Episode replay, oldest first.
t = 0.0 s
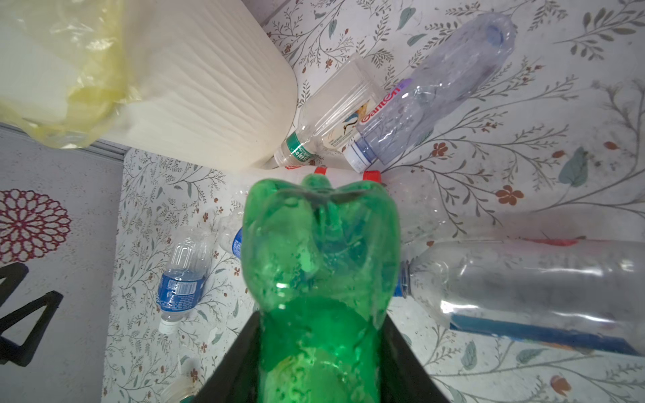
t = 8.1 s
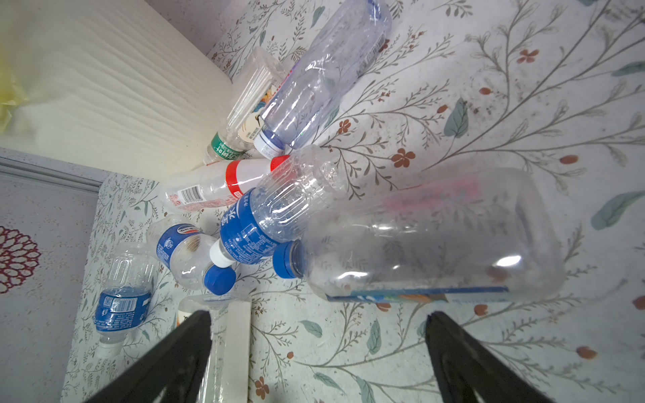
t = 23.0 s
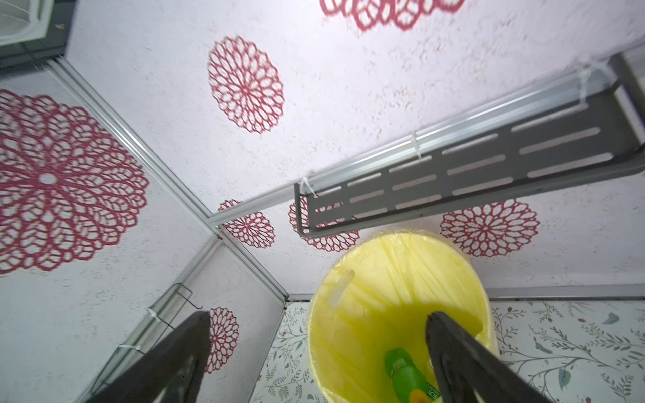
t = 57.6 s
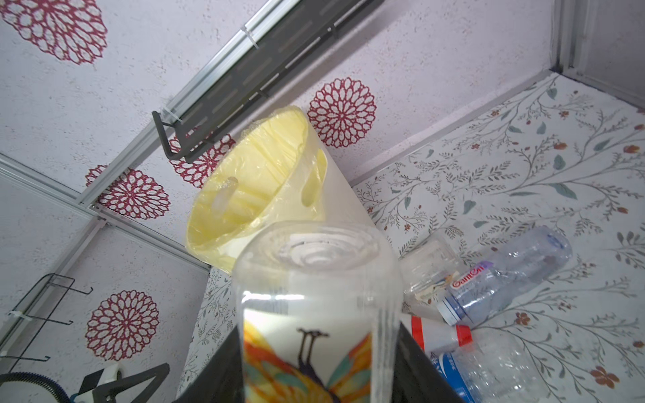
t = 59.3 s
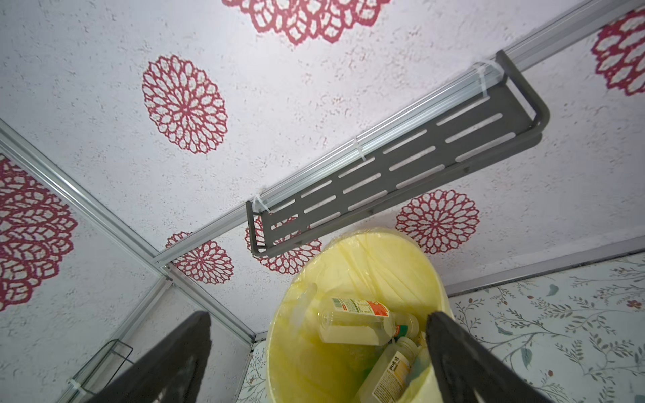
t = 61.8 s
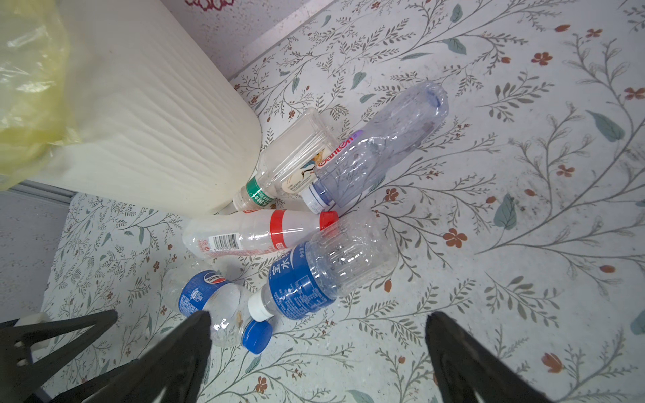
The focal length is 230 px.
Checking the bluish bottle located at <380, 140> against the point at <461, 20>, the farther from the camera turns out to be the point at <461, 20>.
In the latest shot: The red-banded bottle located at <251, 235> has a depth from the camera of 26.5 cm.
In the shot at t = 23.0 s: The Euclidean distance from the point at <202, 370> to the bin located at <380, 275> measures 42.8 cm.
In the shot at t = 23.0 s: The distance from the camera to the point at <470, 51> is 30.5 cm.
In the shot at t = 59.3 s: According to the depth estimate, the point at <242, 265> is 66.6 cm from the camera.
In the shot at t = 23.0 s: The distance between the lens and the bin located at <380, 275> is 46.9 cm.
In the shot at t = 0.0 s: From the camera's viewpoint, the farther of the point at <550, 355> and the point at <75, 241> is the point at <75, 241>.
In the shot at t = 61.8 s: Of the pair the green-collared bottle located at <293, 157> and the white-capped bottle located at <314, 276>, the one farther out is the green-collared bottle.
